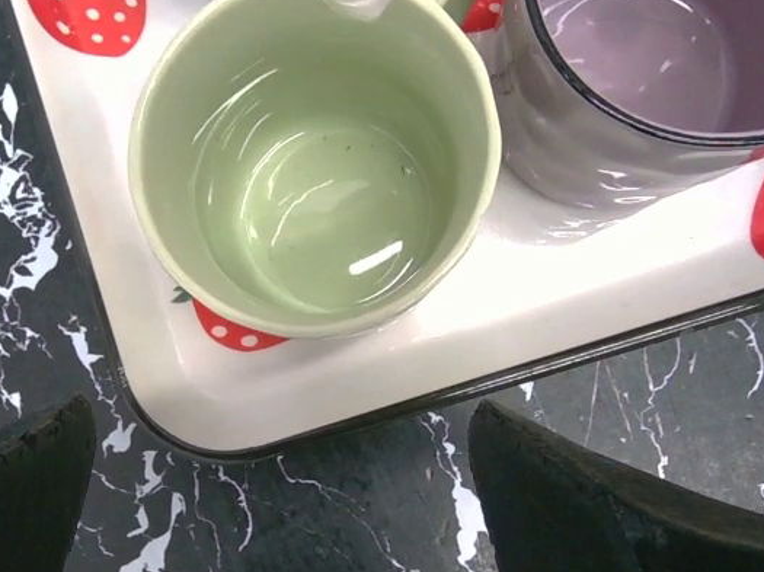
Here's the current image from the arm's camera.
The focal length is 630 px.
To make the pale green cup seen at (320,86)'s bounding box enclose the mauve cup seen at (667,76) as well, do you extend it on the right or left side? Answer in JSON.
Answer:
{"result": "right"}
If I exchange the positions of the mauve cup seen at (667,76) and the pale green cup seen at (320,86), which way does the pale green cup seen at (320,86) travel in this photo, right or left? Answer in JSON.
Answer:
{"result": "right"}
